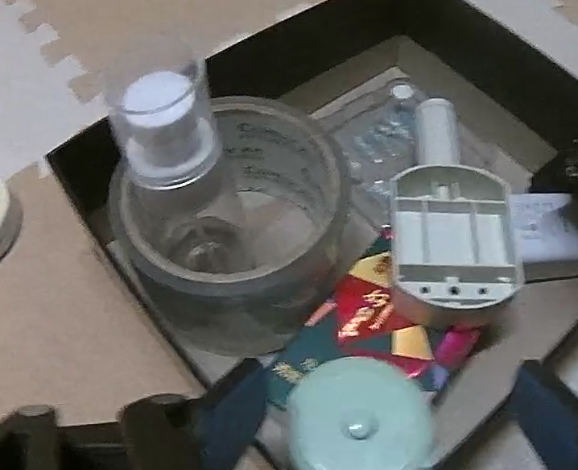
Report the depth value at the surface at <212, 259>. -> Around 0.204 meters
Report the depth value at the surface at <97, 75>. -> Around 0.330 meters
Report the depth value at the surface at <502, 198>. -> Around 0.228 meters
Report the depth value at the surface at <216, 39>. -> Around 0.342 meters
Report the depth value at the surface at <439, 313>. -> Around 0.203 meters
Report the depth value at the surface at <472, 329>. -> Around 0.214 meters
